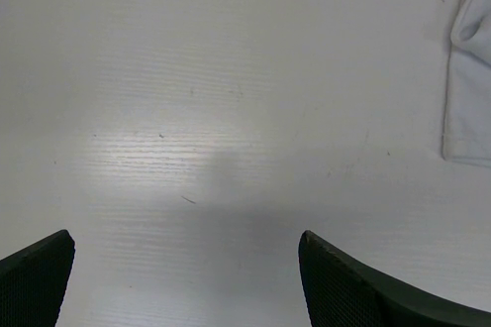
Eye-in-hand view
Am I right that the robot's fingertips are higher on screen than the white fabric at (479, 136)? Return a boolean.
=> False
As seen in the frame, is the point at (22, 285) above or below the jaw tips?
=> Below
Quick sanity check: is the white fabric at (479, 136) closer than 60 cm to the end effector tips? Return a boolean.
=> True
